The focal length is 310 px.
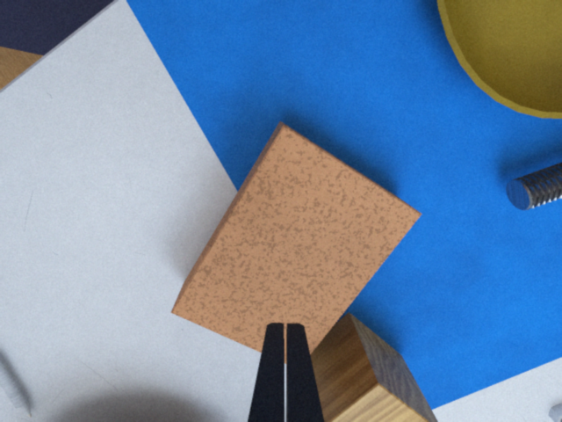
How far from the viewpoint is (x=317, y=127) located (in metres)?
0.183

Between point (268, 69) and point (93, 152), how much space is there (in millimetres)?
111

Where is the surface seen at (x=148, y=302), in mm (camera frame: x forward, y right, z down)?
(216, -92, 64)

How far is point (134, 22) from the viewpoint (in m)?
0.161

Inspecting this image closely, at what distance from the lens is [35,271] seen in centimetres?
20.4

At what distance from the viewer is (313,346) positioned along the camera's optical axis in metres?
0.195

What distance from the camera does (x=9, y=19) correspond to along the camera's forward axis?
67.1 cm

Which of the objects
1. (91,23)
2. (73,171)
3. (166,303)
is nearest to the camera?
(91,23)

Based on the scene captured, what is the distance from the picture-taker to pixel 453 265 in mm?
220

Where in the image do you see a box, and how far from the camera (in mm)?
(292, 245), 171 mm

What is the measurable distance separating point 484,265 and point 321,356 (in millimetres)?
132

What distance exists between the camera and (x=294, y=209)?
0.164 metres

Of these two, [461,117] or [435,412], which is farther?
[435,412]

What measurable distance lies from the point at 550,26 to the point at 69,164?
0.917ft

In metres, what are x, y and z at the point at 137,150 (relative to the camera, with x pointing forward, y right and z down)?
(0.182, -0.084, -0.035)

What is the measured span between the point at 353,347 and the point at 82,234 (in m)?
0.187

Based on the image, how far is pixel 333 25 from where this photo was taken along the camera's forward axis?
0.545ft

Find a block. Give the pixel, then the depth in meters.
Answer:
(365, 378), 0.178 meters

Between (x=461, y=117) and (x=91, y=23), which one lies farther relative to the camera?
(x=461, y=117)
